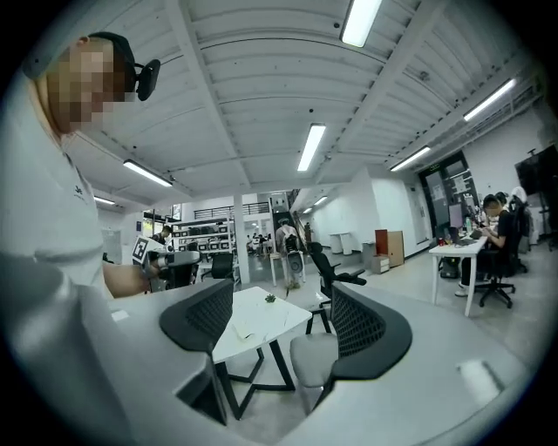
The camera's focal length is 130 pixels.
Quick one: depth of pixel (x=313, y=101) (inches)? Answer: 57.0 inches
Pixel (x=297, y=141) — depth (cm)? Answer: 231.1 centimetres
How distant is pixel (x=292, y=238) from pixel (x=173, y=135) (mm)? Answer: 2906 millimetres
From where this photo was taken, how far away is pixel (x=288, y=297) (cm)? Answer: 232.4 centimetres
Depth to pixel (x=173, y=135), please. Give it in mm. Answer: 1586 millimetres
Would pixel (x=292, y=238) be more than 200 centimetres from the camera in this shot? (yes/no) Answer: yes
